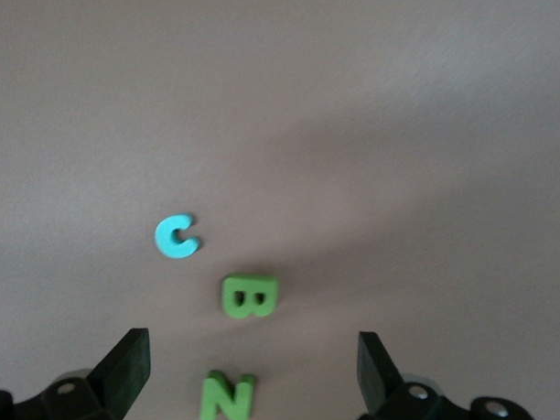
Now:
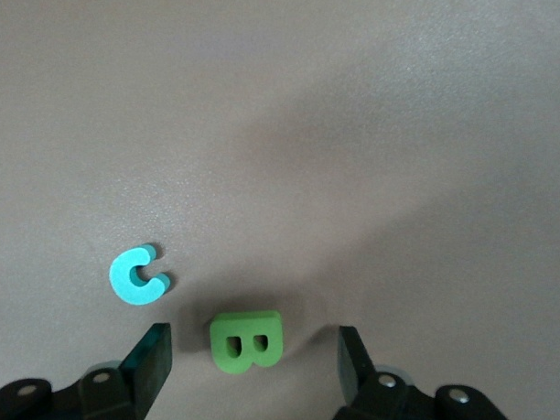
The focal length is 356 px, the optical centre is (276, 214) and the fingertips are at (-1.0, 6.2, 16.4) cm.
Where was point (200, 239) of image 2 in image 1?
[228, 215]
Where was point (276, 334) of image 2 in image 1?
[273, 294]
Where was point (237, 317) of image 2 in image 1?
[245, 278]
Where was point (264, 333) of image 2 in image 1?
[264, 292]
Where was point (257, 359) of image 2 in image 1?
[255, 310]
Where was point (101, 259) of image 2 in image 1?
[148, 219]
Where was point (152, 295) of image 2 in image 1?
[184, 252]
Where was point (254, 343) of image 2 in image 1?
[255, 298]
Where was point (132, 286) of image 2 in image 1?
[170, 243]
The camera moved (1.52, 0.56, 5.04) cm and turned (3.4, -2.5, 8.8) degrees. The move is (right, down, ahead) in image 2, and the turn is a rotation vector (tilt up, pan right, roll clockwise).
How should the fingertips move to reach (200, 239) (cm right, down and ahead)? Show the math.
In image 1: (228, 215)
Lens distortion: small
Without the rotation = (228, 215) rotated by (-3.4, 2.5, -8.8) degrees = (246, 242)
Parallax in x = 246 − 200 = 46 px
Pixels from centre = 246 − 276 = -30 px
Depth = (focal length × move right − pixels from centre × move ahead) / parallax = (356 × 1.52 − (-30) × 5.04) / 46 = (541.12 − (-151.2)) / 46 = 692.32 / 46 = 15.1 cm
Right of the camera = (x − centre x) × depth / focal length = (200 − 276) × 15.1 / 356 = -3.2 cm
Down from the camera = (y − centre y) × depth / focal length = (239 − 214) × 15.1 / 356 = 1.1 cm
Offset = (right, down, depth) − fingertips = (-3.2, 1.1, 15.1) − (-1.0, 6.2, 16.4) = (-2.2, -5.1, -1.3) cm
Between the fingers? no
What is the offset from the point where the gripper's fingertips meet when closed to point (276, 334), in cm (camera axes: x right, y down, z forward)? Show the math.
In image 1: (273, 294)
Lens distortion: small
Without the rotation = (273, 294) rotated by (-3.4, 2.5, -8.8) degrees = (303, 315)
Parallax in x = 303 − 276 = 27 px
Pixels from centre = 303 − 276 = 27 px
Depth = (focal length × move right − pixels from centre × move ahead) / parallax = (356 × 1.52 − 27 × 5.04) / 27 = (541.12 − 136.08) / 27 = 405.04 / 27 = 15.0 cm
Right of the camera = (x − centre x) × depth / focal length = (276 − 276) × 15.0 / 356 = 0.0 cm
Down from the camera = (y − centre y) × depth / focal length = (334 − 214) × 15.0 / 356 = 5.1 cm
Offset = (right, down, depth) − fingertips = (0.0, 5.1, 15.0) − (-1.0, 6.2, 16.4) = (1.0, -1.1, -1.4) cm
Between the fingers? maybe
